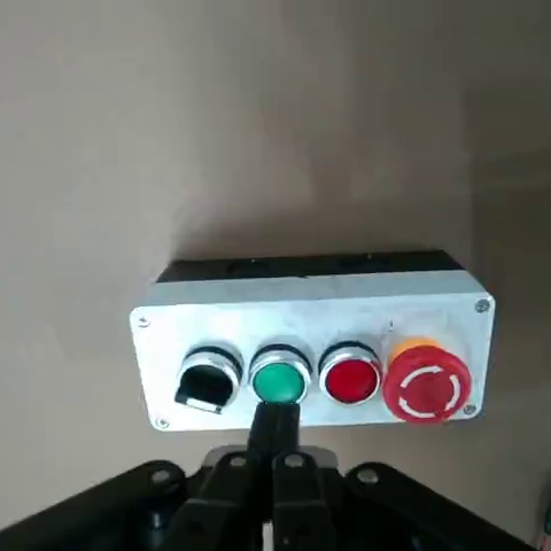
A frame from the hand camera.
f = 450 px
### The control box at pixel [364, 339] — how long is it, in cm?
Around 16.8 cm, longest side.

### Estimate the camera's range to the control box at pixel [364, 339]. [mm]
208 mm from the camera.

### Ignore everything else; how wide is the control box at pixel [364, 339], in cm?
Around 9.1 cm, I'd say.

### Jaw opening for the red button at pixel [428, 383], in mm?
That'd be about 38 mm.

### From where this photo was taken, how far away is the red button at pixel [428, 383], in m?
That's 0.193 m.

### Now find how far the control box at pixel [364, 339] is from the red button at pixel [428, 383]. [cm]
Straight line: 3.5 cm.

